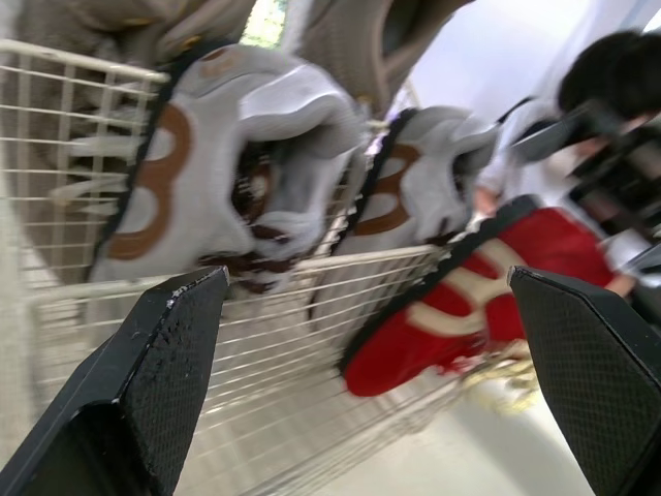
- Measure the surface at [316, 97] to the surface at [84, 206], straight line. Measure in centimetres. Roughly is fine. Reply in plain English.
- 12 centimetres
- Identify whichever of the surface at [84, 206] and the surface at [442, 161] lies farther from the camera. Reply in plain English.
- The surface at [442, 161] is more distant.
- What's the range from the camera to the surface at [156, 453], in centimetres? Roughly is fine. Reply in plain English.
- Its depth is about 6 centimetres.
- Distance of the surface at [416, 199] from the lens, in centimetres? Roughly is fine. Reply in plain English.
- About 22 centimetres.
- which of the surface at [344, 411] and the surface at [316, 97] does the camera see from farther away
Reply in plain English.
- Looks like the surface at [344, 411].
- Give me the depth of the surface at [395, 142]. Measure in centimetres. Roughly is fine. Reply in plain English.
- The depth is 23 centimetres.
